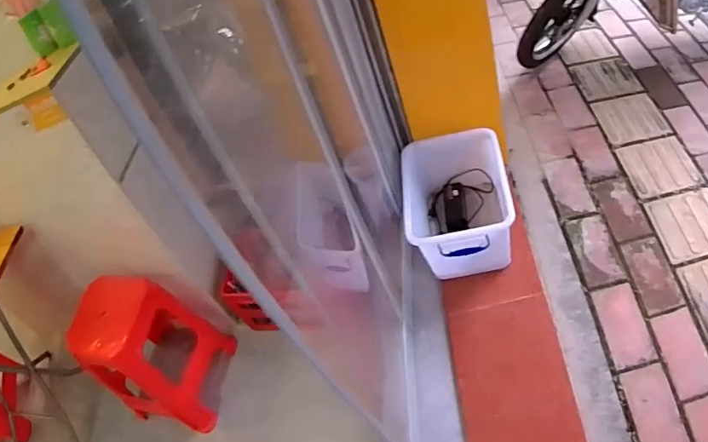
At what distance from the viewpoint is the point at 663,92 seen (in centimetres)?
197.1

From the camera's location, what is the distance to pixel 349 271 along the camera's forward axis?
137.1 cm

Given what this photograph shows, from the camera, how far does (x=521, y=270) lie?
1657mm

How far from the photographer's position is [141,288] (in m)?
1.441

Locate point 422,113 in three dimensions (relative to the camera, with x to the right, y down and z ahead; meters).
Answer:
(0.236, -0.375, 1.800)

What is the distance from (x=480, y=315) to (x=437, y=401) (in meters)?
0.315

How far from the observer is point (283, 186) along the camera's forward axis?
1221 millimetres

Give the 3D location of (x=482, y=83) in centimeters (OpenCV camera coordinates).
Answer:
(41.8, -45.8, 165.8)

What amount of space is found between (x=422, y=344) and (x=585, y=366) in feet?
1.622

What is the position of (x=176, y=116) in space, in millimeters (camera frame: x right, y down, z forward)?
(-463, -259, 1279)

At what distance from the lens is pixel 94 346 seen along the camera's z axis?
138.3 centimetres

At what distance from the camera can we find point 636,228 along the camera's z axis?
1624 mm

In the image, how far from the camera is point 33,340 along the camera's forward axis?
2.067 m

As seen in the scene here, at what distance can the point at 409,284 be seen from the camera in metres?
1.692
